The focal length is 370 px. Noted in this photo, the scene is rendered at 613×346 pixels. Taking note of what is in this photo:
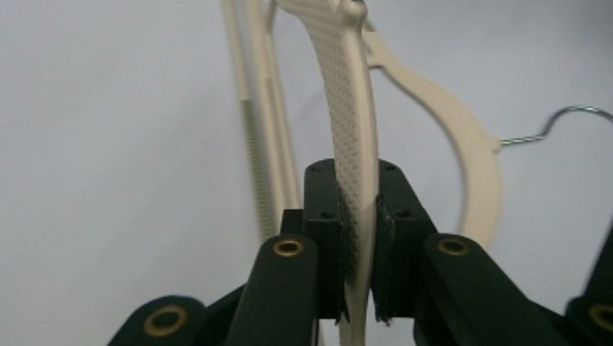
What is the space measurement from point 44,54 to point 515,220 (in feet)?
1.055

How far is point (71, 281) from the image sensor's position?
0.187 meters

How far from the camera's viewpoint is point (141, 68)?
24.9 centimetres

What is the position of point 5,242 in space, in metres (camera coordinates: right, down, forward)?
(-0.162, 0.037, 0.199)

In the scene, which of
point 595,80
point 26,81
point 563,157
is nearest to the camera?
point 563,157

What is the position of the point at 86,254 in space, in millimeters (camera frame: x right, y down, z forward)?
(-115, 42, 193)

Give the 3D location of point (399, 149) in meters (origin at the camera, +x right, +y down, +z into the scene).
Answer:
(0.053, -0.014, 0.210)

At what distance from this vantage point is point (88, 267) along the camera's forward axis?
0.623ft

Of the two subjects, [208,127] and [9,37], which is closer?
[208,127]

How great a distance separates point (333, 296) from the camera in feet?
0.255

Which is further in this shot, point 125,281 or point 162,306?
point 125,281

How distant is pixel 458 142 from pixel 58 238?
0.225 meters

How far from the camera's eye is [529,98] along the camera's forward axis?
0.719 ft

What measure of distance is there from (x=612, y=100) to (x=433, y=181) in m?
0.125

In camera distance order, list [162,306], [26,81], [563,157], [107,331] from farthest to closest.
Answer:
[26,81] → [563,157] → [107,331] → [162,306]

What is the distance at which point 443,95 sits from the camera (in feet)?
0.725

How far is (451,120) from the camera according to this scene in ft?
0.696

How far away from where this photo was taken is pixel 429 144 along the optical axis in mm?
210

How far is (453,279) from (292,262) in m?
0.027

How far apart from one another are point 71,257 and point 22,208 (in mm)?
46

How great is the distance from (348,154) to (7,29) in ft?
1.051

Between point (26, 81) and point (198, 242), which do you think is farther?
point (26, 81)

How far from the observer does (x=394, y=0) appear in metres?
0.264
